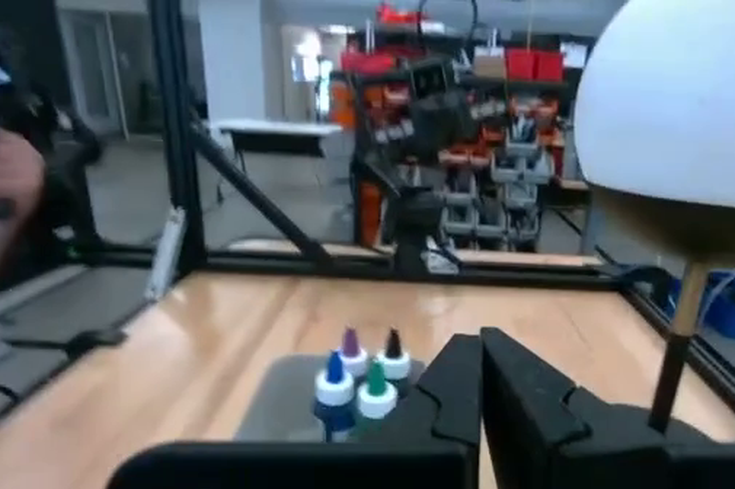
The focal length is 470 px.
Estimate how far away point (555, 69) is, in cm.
216.9
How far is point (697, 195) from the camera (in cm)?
25.2
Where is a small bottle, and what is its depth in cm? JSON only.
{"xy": [332, 409], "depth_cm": 34.5}
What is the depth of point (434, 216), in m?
0.768
